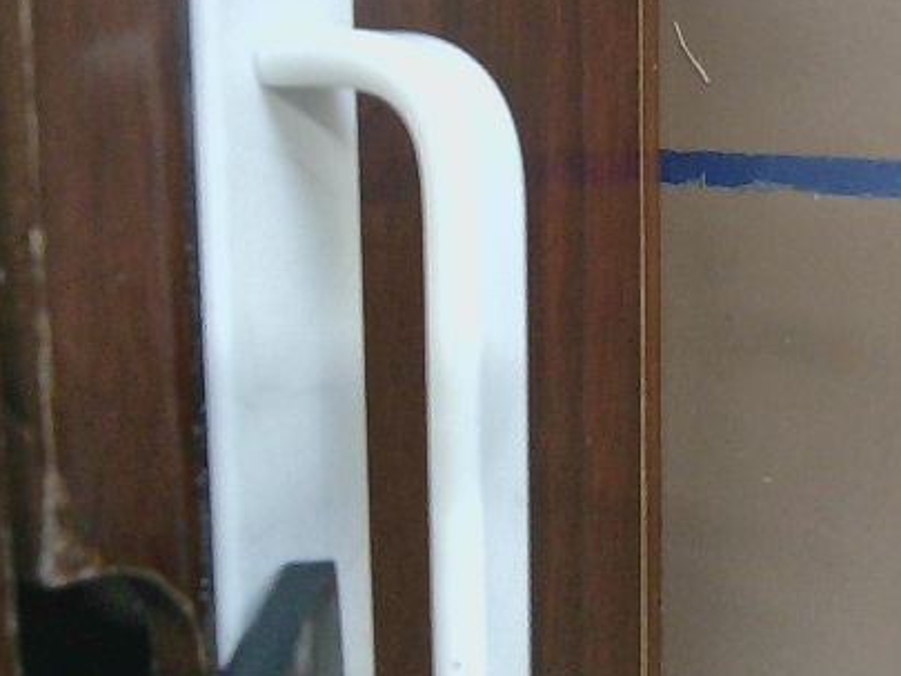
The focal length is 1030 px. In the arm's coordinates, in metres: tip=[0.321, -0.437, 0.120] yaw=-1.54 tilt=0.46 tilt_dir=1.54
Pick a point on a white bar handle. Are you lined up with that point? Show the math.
White bar handle: pixel (281, 54)
Where the gripper would land: (647, 580)
Offset right in the image: about -0.028 m
Offset up in the image: about 0.080 m
Image right, in the arm's axes = (cos(yaw), sin(yaw)) = (cos(-1.54), sin(-1.54)) = (0.031, -1.000)
Image up, in the arm's axes = (-sin(yaw), cos(yaw)) = (1.000, 0.031)
Move = offset right * image right + offset up * image up = -0.028 * (0.031, -1.000) + 0.080 * (1.000, 0.031) = (0.079, 0.030) m
New position = tip + move = (0.321, -0.437) + (0.079, 0.030) = (0.400, -0.407) m
Distance to move = sqrt(0.079^2 + 0.030^2) = 0.085 m
Lined up (within 0.02 m)? 0.085 >= 0.02, so no
